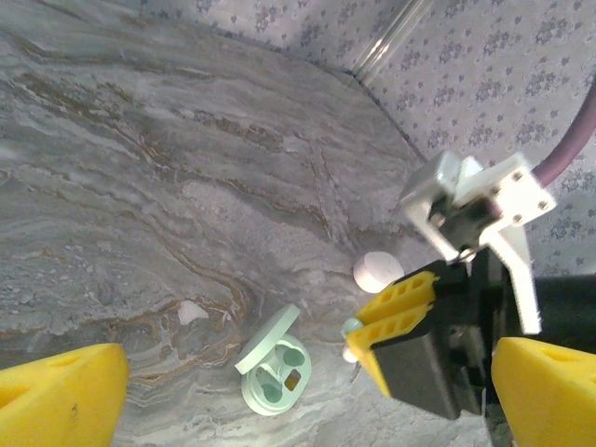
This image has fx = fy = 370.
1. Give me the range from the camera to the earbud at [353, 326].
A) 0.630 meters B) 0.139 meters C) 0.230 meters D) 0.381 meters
C) 0.230 meters
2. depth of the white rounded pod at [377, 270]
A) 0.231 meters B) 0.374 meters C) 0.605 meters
B) 0.374 meters
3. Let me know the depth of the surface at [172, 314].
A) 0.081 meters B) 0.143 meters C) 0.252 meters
C) 0.252 meters
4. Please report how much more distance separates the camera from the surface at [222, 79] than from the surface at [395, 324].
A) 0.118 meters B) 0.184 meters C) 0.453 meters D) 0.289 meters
D) 0.289 meters
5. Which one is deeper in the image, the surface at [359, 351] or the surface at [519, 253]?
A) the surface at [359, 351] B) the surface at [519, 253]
A) the surface at [359, 351]
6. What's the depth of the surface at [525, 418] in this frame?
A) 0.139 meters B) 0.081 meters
B) 0.081 meters
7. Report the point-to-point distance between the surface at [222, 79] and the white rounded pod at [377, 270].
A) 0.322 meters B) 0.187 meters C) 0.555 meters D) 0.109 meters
A) 0.322 meters
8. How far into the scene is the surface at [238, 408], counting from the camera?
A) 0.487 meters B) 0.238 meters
B) 0.238 meters
